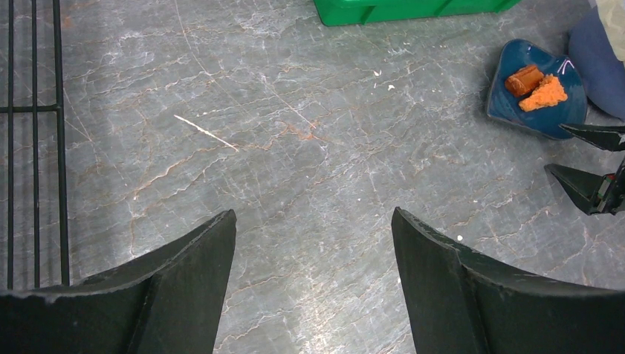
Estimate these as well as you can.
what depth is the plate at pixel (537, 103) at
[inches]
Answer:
17.3 inches
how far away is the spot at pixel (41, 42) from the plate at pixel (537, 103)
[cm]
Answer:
58.2 centimetres
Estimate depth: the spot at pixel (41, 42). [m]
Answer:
0.295 metres
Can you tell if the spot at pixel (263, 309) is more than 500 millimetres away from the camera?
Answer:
no
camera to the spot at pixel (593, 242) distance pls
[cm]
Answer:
44.3 centimetres
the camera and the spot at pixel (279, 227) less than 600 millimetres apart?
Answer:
yes
